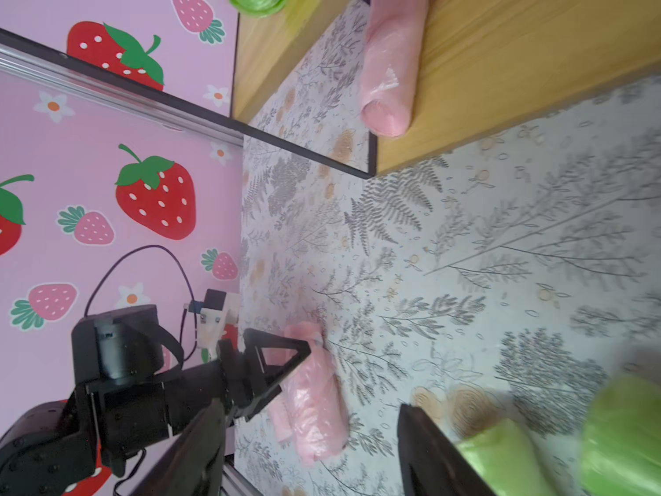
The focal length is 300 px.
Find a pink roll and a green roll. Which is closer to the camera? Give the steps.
Pink roll: pixel (397, 57), depth ≈ 25.8 cm
Green roll: pixel (658, 457), depth ≈ 12.3 cm
Depths: 12.3 < 25.8
Closer: green roll
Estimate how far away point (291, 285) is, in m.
0.477
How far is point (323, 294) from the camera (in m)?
0.404
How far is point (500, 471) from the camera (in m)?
0.172
